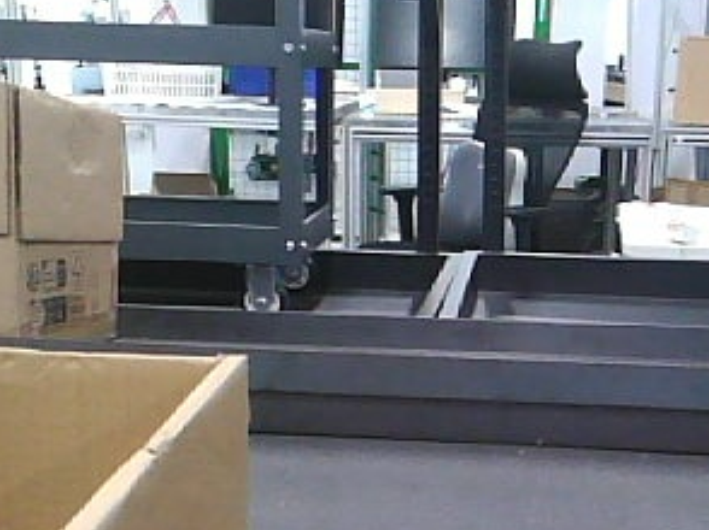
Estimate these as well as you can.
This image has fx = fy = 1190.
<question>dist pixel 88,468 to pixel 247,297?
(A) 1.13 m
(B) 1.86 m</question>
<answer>(A) 1.13 m</answer>
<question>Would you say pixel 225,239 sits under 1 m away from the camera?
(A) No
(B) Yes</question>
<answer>(A) No</answer>
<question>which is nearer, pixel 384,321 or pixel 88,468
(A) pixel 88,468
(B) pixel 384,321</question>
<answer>(A) pixel 88,468</answer>
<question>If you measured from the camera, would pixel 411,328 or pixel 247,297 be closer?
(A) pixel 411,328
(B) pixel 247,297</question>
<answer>(A) pixel 411,328</answer>
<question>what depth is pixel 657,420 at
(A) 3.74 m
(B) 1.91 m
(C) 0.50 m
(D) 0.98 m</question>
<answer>(D) 0.98 m</answer>
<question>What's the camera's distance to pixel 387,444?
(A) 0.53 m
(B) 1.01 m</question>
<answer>(B) 1.01 m</answer>
